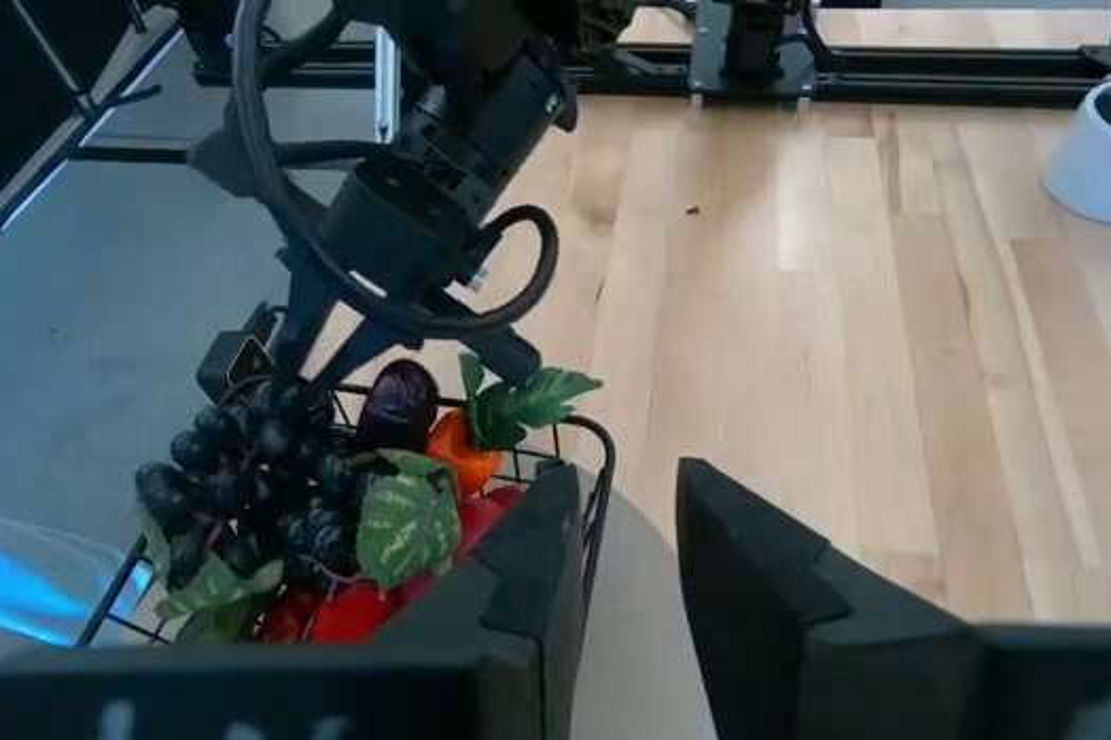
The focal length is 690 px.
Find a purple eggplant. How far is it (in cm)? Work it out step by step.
Pixel: (397, 420)
Opposite edges: (365, 406), (435, 406)
Span in pixels = 435 - 365 = 70 px
Real span ≈ 3.4 cm
Depth = focal length · real span / span in pixels = 690 · 3.4 / 70 = 33.5 cm
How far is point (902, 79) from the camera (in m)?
0.696
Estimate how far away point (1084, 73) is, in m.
0.678
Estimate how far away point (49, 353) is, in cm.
176.4
